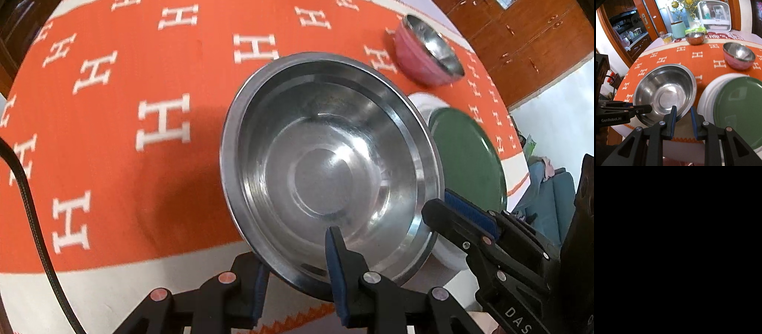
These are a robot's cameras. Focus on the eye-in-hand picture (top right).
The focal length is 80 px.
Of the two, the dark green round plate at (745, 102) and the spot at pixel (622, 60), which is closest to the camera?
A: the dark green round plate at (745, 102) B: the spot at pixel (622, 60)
A
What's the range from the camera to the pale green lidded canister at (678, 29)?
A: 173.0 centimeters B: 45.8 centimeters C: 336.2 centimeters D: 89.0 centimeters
B
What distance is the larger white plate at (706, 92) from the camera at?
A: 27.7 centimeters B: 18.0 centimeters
B
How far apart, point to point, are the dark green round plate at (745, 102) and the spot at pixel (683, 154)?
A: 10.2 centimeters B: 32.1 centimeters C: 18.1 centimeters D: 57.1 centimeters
C
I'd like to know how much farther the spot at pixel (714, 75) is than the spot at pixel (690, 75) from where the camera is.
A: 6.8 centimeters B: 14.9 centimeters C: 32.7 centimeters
A
